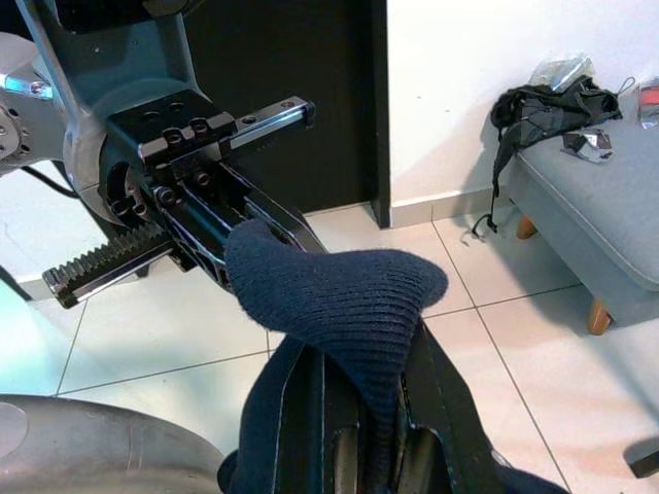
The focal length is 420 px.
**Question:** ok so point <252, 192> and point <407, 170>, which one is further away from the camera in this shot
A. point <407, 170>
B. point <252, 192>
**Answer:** A. point <407, 170>

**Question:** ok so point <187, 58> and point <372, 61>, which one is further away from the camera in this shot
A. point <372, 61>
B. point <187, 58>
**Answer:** A. point <372, 61>

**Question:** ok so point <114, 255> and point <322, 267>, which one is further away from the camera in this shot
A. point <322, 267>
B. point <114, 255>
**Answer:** B. point <114, 255>

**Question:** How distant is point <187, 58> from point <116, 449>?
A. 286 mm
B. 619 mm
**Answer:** A. 286 mm

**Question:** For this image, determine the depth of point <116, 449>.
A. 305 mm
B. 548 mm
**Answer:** A. 305 mm

